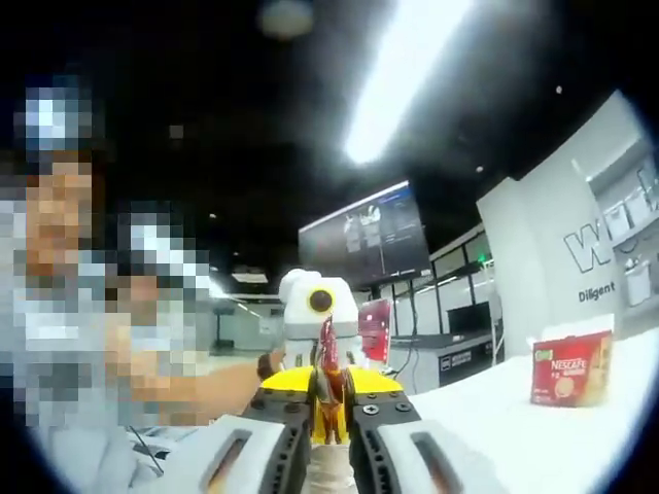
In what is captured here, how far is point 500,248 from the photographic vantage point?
82.18 inches

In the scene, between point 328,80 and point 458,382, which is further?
point 328,80

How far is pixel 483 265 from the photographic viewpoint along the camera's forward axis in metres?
2.990

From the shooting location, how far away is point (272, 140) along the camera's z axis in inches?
67.97

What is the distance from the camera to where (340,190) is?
8.086 feet

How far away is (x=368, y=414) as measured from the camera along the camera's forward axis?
65 mm

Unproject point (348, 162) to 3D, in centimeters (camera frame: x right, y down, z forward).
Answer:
(18.3, -106.0, 204.2)

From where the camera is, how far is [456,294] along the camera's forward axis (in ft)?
11.854

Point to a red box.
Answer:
(571, 369)

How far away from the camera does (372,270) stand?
30.56 inches

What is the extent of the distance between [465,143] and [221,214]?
312.1 cm

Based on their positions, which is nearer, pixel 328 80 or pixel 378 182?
pixel 328 80

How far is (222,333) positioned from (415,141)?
189.76 inches

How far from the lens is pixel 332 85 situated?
4.047ft

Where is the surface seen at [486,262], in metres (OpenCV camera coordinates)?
(2.566, -0.051, 2.933)

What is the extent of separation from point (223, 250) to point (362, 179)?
2.813 metres

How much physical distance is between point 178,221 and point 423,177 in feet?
11.220

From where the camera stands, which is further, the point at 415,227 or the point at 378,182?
the point at 378,182
